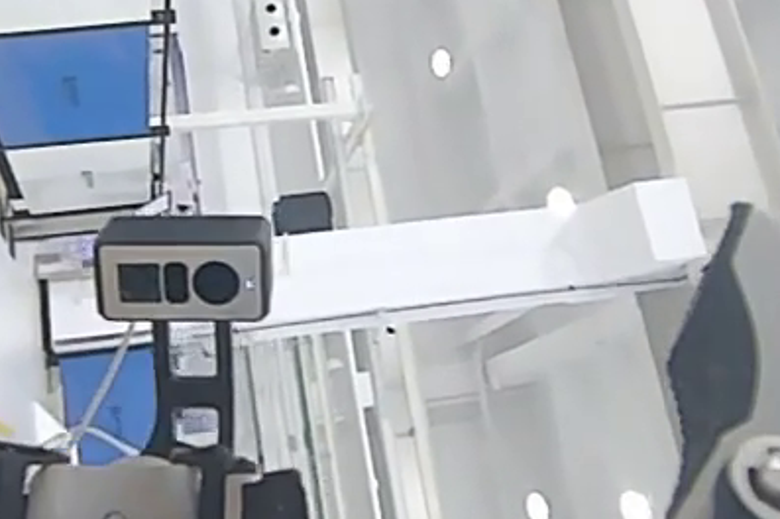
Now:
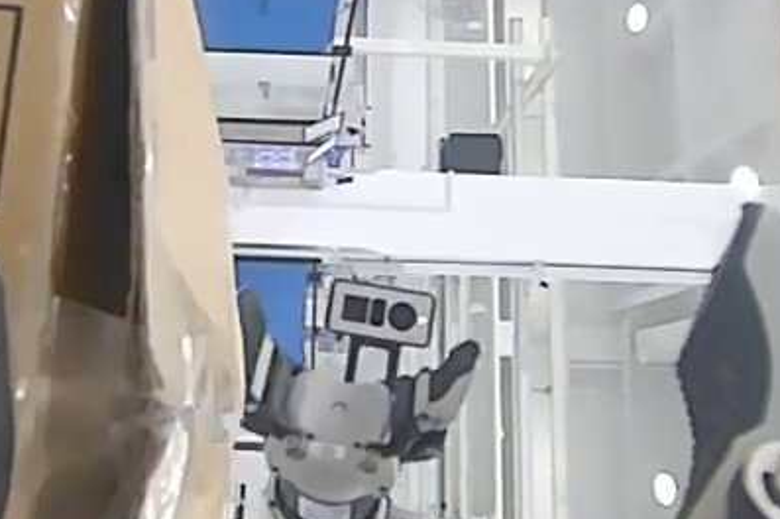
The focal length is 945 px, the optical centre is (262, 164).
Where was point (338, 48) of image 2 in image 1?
[155, 128]
